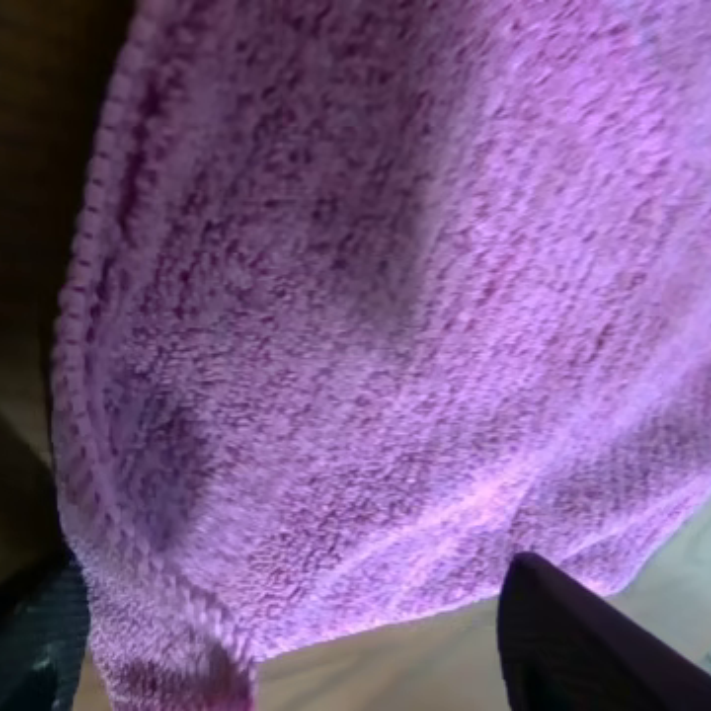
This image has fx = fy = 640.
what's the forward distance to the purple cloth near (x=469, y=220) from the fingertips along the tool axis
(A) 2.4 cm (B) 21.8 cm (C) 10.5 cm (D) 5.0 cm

D

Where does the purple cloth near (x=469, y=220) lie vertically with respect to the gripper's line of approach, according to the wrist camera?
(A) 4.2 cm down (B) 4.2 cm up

B

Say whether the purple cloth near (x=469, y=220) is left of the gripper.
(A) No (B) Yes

A

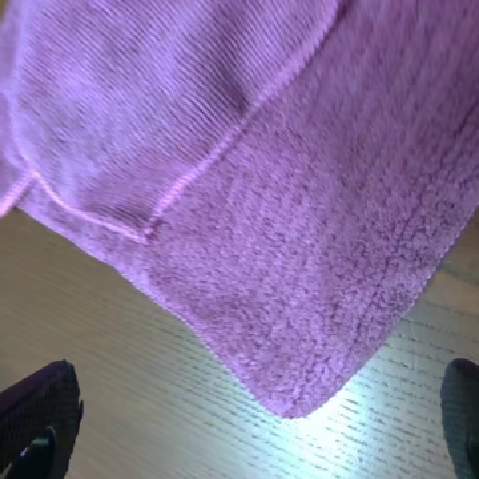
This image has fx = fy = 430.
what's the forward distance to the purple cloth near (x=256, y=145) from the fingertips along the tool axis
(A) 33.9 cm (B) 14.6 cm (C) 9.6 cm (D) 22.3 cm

C

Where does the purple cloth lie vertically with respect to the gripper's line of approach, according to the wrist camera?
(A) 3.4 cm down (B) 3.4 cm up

B

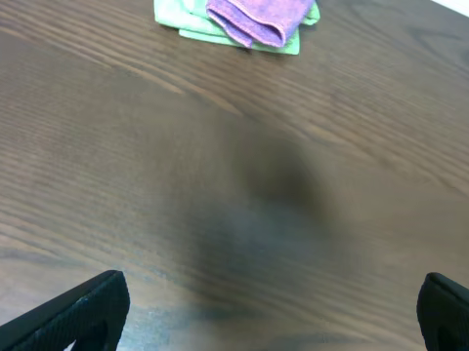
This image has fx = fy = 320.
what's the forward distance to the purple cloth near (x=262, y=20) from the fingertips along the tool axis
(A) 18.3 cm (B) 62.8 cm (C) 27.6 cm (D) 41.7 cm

C

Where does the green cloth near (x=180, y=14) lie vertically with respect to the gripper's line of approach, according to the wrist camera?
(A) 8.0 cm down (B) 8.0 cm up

B

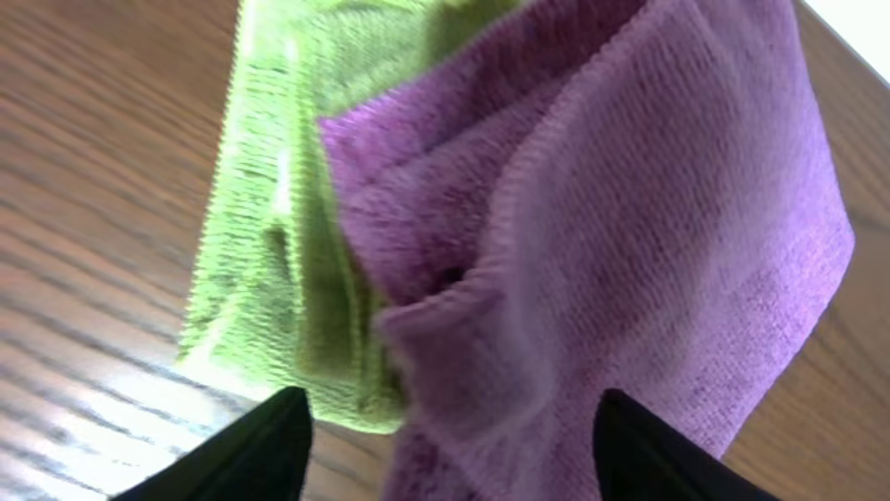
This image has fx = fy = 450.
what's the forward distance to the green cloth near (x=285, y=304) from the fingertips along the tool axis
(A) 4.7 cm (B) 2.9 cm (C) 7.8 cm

A

